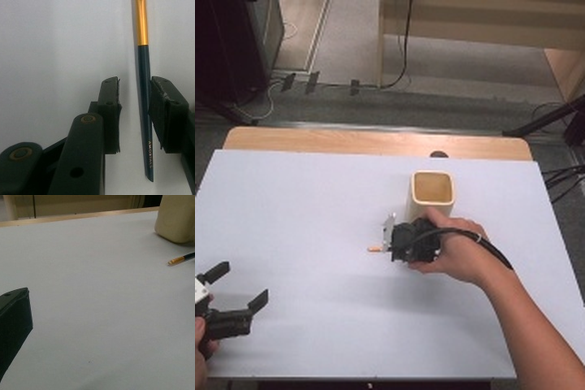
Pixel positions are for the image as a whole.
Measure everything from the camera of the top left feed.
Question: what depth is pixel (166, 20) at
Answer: 5 inches.

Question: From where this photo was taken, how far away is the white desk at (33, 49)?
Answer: 5 inches.

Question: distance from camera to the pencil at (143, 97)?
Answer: 5 inches.

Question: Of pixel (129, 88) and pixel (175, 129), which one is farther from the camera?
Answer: Pixel (129, 88).

